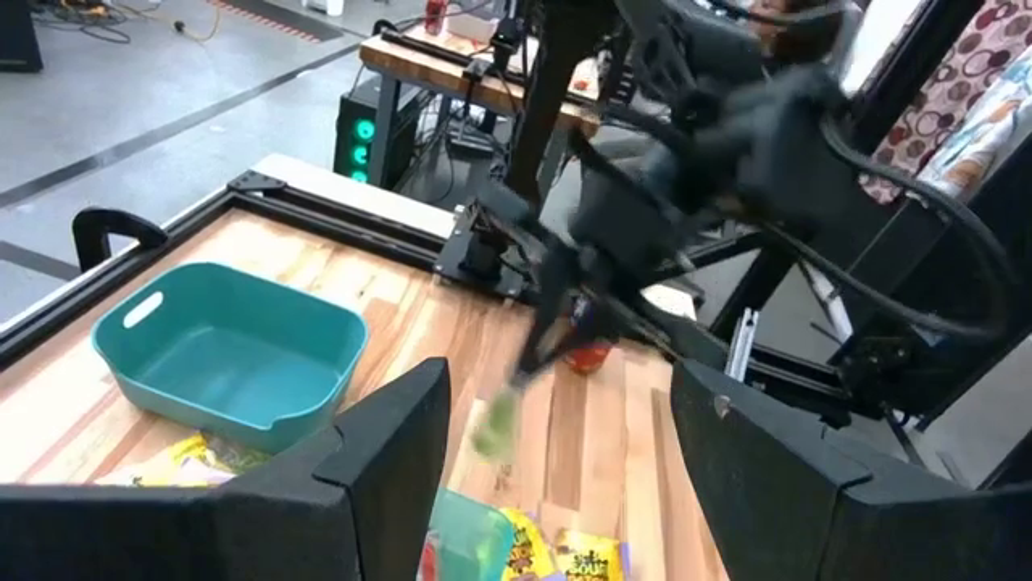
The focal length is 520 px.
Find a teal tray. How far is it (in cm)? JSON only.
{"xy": [231, 352], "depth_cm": 53.9}
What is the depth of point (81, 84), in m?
2.67
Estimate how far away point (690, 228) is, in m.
0.30
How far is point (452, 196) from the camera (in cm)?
255.2
